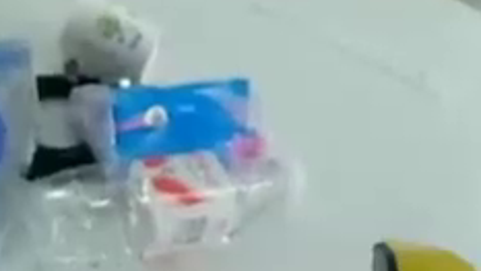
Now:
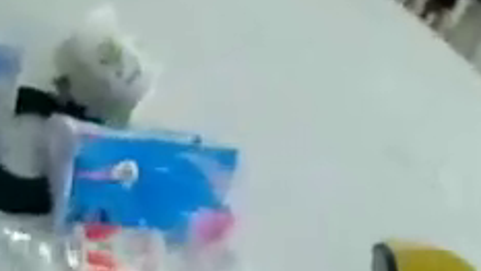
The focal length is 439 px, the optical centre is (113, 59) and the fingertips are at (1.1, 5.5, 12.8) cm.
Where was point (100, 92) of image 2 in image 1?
[107, 64]
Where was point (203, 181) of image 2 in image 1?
[223, 111]
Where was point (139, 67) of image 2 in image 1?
[139, 31]
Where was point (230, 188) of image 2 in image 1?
[248, 112]
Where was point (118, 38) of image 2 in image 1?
[112, 10]
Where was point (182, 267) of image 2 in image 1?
[240, 179]
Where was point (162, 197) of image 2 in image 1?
[194, 133]
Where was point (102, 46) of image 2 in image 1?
[100, 21]
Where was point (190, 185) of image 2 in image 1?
[214, 117]
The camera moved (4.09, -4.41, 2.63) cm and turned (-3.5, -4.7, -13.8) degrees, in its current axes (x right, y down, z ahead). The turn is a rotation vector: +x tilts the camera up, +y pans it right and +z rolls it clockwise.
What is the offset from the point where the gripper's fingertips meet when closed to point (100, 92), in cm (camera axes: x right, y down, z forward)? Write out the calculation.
In image 1: (107, 64)
Lens distortion: small
Corrected for the turn = (107, 64) rotated by (3.5, 4.7, 13.8) degrees = (145, 40)
Disparity in y = 40 − 92 = -52 px
Pixels from centre = 40 − 59 = -19 px
Depth = (focal length × move down − pixels from centre × move ahead) / disparity = (439 × (-4.41) − (-19) × 2.63) / (-52) = (-1935.99 − (-49.97)) / (-52) = -1886.02 / (-52) = 36.3 cm
Right of the camera = (x − centre x) × depth / focal length = (100 − 113) × 36.3 / 439 = -1.1 cm
Down from the camera = (y − centre y) × depth / focal length = (92 − 59) × 36.3 / 439 = 2.7 cm
From the fingertips = (right, down, depth) − fingertips = (-1.1, 2.7, 36.3) − (1.1, 5.5, 12.8) = (-2.2, -2.8, 23.5) cm
Between the fingers? no
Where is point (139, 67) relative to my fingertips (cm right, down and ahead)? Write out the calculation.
In image 1: (139, 31)
Lens distortion: small
Corrected for the turn = (139, 31) rotated by (3.5, 4.7, 13.8) degrees = (185, 15)
Disparity in y = 15 − 67 = -52 px
Pixels from centre = 15 − 59 = -44 px
Depth = (focal length × move down − pixels from centre × move ahead) / disparity = (439 × (-4.41) − (-44) × 2.63) / (-52) = (-1935.99 − (-115.72)) / (-52) = -1820.27 / (-52) = 35.0 cm
Right of the camera = (x − centre x) × depth / focal length = (139 − 113) × 35.0 / 439 = 2.1 cm
Down from the camera = (y − centre y) × depth / focal length = (67 − 59) × 35.0 / 439 = 0.6 cm
From the fingertips = (right, down, depth) − fingertips = (2.1, 0.6, 35.0) − (1.1, 5.5, 12.8) = (1.0, -4.9, 22.2) cm
Between the fingers? no
